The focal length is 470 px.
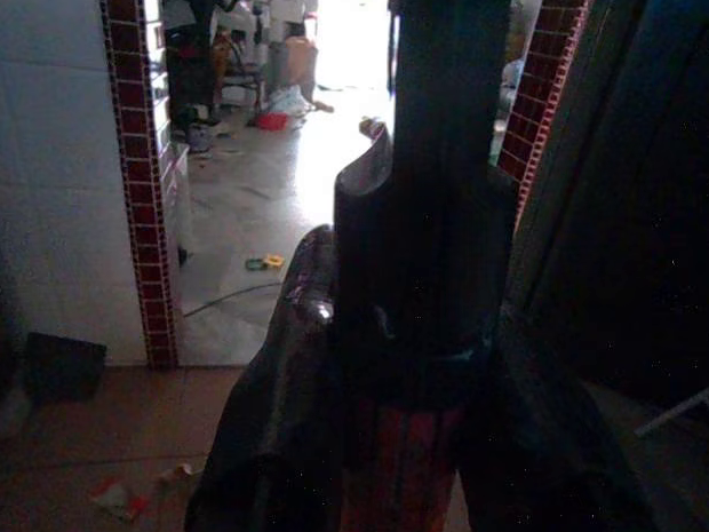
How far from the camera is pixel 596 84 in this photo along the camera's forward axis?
106.6 cm

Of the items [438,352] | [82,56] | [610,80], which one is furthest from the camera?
[610,80]

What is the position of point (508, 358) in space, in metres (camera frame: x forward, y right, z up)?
(0.066, 0.022, -0.013)

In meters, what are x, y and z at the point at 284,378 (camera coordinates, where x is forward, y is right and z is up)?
(0.062, -0.009, -0.015)

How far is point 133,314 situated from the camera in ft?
3.788

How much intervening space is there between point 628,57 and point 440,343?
1.219m

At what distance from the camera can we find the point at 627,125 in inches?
42.40

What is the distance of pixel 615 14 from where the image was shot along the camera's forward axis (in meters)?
1.000

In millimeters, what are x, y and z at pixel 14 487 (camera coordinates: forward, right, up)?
(936, -666, -435)

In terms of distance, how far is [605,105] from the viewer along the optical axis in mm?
1075

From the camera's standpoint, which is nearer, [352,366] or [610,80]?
[352,366]

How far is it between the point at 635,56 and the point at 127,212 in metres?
1.154

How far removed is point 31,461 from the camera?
3.220ft

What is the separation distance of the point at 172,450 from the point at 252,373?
1114 mm

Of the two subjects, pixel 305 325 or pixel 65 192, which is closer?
pixel 305 325

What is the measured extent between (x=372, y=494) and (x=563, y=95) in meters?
1.193

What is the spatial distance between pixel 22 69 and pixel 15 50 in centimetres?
2.9

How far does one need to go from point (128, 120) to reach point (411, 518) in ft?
3.322

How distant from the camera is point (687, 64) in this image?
998 mm

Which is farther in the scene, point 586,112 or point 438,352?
point 586,112

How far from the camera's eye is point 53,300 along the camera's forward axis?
110.4 centimetres

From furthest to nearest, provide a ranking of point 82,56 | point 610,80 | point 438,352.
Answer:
point 610,80 > point 82,56 > point 438,352

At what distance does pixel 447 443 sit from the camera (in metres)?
0.070
